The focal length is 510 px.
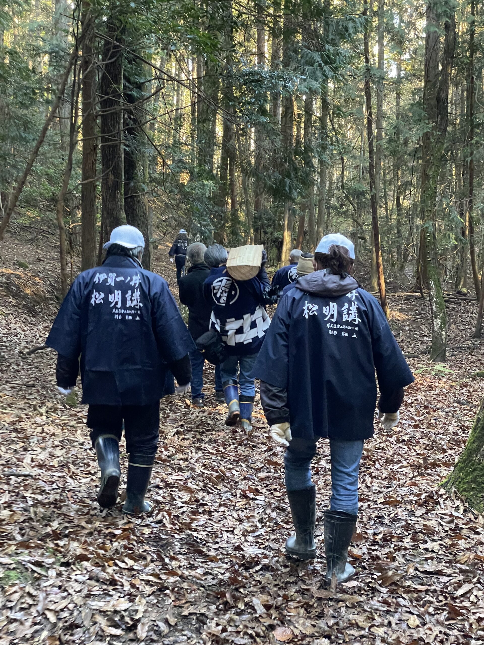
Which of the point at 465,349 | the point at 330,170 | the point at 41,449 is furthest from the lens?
the point at 330,170

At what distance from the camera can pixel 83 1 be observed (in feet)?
21.4

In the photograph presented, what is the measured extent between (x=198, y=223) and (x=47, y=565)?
9307 millimetres

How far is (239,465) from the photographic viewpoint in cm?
595

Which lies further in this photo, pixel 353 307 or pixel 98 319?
pixel 98 319

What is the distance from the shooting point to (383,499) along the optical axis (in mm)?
4816

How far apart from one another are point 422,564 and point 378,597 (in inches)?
21.4

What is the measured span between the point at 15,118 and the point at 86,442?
34.6ft

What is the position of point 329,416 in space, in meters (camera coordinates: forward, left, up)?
(3.27, -0.56, -0.60)

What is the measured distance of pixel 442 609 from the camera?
3068mm

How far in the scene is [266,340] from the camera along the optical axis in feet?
11.0

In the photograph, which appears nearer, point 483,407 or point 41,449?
point 483,407

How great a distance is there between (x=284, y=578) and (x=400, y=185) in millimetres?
17803

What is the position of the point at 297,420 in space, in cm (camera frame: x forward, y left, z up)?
(324, -35, -62)

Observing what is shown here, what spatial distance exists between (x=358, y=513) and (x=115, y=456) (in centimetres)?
222

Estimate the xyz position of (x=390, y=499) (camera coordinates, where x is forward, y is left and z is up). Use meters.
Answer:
(4.75, -1.37, -1.64)

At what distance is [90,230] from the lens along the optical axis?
7.66 m

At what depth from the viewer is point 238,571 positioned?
361cm

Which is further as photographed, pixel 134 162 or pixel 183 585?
pixel 134 162

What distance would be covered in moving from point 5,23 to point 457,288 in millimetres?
17323

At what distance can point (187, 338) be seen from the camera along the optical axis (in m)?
4.05

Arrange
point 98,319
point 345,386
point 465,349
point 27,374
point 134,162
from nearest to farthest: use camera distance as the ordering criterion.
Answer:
point 345,386 < point 98,319 < point 27,374 < point 134,162 < point 465,349

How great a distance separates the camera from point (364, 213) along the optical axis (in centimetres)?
2561
